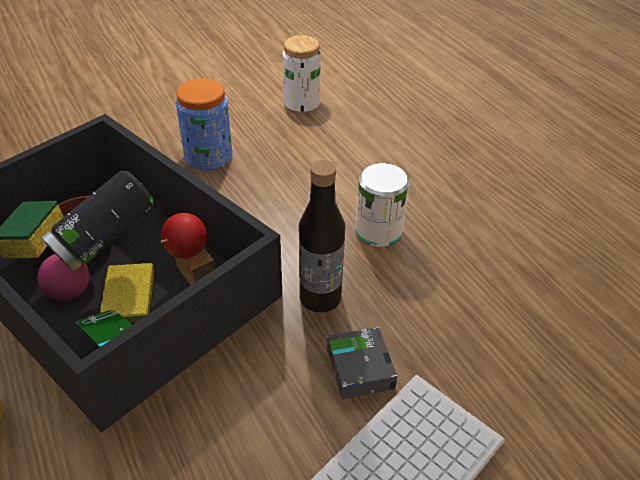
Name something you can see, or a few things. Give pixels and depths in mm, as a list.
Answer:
- ball [62, 279]: 889 mm
- card [103, 326]: 851 mm

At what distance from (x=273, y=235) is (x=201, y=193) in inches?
5.50

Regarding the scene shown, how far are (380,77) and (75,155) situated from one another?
2.118 feet

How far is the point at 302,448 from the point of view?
2.560 feet

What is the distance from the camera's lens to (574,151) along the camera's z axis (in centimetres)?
120.7

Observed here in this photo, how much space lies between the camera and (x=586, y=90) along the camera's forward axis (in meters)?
1.358

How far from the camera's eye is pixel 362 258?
3.297 ft

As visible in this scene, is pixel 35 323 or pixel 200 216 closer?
pixel 35 323

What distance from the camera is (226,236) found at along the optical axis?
94.8 cm

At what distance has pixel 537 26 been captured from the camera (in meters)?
1.558

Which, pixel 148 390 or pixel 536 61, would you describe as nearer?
pixel 148 390

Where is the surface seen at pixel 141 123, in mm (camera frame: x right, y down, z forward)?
(-335, -219, 1251)

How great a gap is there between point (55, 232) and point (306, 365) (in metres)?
0.364

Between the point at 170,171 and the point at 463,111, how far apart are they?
0.614m

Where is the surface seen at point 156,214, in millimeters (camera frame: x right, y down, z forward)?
(-261, -41, 1065)

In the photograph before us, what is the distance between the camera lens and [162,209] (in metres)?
1.060

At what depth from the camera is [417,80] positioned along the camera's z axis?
4.517 feet

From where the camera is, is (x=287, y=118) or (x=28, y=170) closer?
(x=28, y=170)
